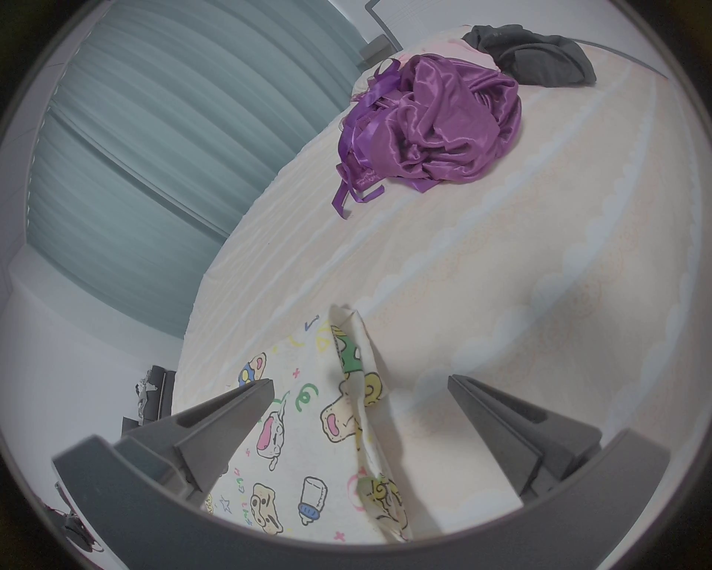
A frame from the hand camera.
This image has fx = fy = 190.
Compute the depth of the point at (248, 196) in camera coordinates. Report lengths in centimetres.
approximately 119.3 centimetres
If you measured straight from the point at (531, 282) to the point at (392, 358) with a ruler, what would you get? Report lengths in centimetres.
approximately 10.0 centimetres
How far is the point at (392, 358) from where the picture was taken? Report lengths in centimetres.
approximately 12.4 centimetres
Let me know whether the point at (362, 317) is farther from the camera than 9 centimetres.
yes
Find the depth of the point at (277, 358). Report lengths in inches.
approximately 5.9 inches
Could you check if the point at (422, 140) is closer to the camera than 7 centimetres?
no
